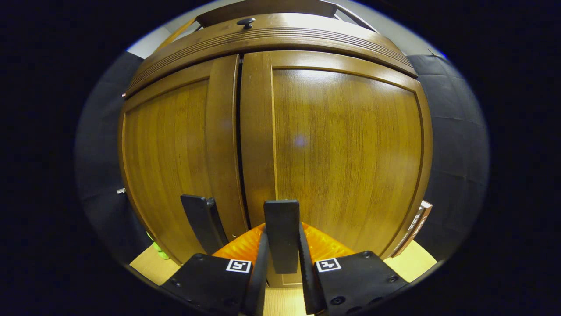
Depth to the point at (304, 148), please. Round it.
Looks like 5 in.
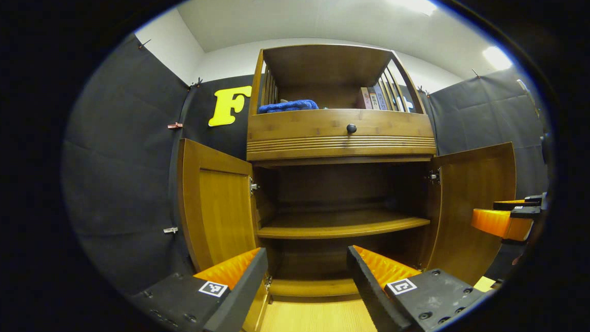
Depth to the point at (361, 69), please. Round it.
Looks like 25 in.
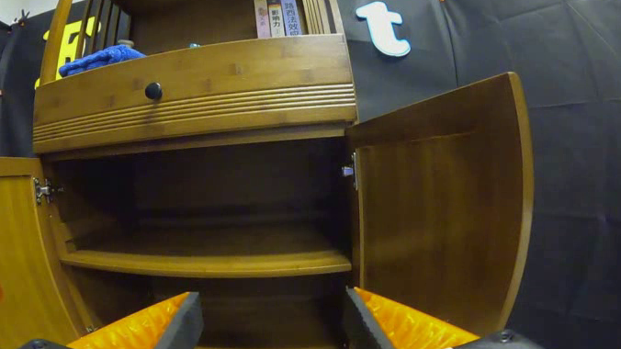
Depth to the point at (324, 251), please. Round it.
Looks like 20 in.
